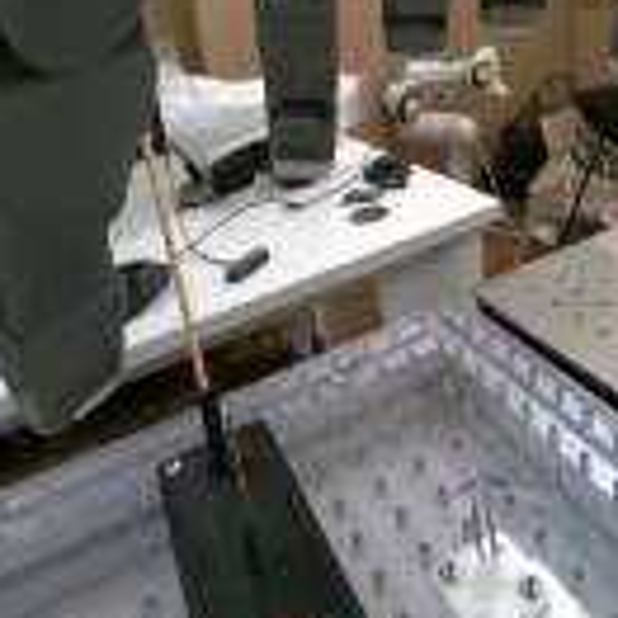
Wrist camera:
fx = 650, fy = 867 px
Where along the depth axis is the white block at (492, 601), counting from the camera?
Looks like 26.9 centimetres.
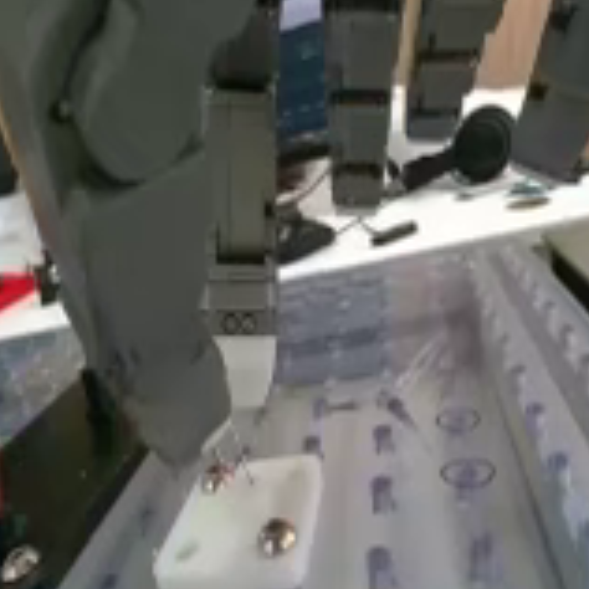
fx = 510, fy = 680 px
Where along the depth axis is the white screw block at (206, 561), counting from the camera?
Looks like 12.8 centimetres.
